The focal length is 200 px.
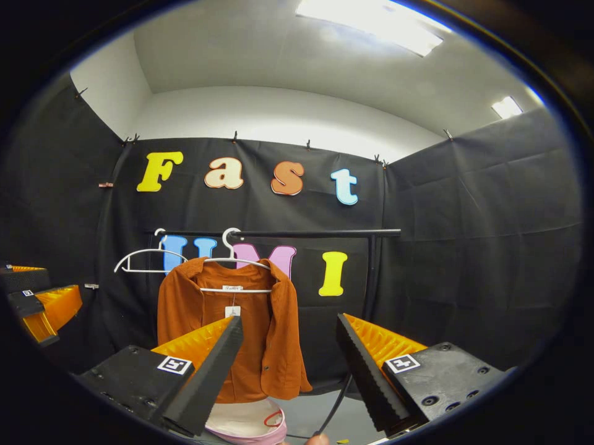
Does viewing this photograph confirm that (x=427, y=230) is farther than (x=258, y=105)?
No

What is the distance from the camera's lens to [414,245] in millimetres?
1011

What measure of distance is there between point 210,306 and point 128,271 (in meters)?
0.348

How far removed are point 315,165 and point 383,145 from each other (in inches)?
37.68

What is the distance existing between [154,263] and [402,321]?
4.690 feet

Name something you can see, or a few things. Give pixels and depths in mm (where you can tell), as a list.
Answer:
- orange-brown shirt [188, 303]: 404 mm
- black rail [318, 234]: 414 mm
- empty white hanger [145, 259]

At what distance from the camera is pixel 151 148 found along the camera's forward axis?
3.021 feet

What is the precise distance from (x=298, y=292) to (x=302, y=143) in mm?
1070

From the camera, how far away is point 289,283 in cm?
53.0

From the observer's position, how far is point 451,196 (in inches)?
33.07

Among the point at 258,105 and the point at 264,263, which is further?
the point at 258,105

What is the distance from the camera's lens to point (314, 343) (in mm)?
947

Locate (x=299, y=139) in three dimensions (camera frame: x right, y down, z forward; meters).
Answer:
(0.020, -0.649, 1.265)

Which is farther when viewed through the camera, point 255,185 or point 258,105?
point 258,105

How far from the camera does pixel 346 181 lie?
1244 millimetres

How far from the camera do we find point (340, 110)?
170.2cm

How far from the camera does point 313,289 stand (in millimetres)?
1013

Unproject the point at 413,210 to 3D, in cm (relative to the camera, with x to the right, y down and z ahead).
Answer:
(72.2, -8.9, 107.3)
